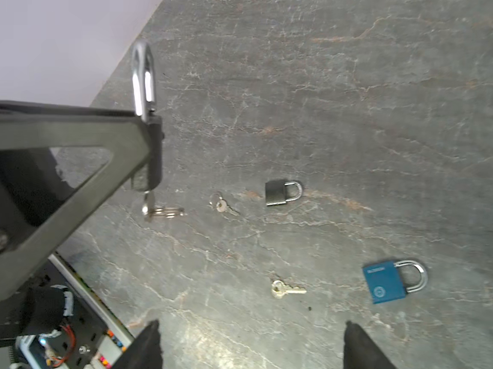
For a person standing opposite the camera and facing it, which side of the grey padlock @ [276, 187] is the blue padlock @ [385, 283] on from their point of view, left or right?
Left.
Is a rightward sweep from the image centre the one that risks meeting the blue padlock @ [385, 283]?
Yes.
